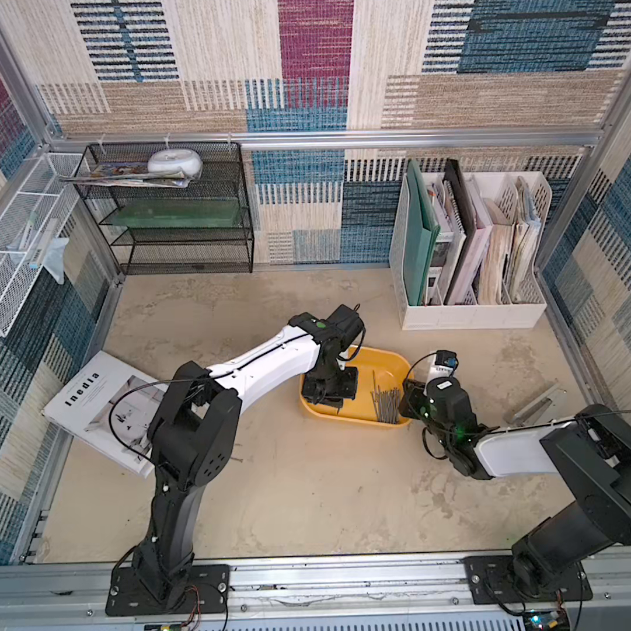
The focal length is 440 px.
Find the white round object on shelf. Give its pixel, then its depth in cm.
(175, 160), 91.0 cm
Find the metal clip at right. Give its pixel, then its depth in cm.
(551, 402), 94.1 cm
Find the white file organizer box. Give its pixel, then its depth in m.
(467, 249), 0.902 m
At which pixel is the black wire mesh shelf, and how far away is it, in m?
(166, 208), 1.096 m
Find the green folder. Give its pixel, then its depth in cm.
(423, 226), 86.8 cm
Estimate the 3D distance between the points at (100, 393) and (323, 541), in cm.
54.9
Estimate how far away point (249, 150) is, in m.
1.002
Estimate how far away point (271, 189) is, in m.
1.077
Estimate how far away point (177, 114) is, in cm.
92.1
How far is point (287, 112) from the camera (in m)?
0.926
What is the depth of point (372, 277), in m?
1.213
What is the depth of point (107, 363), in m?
0.991
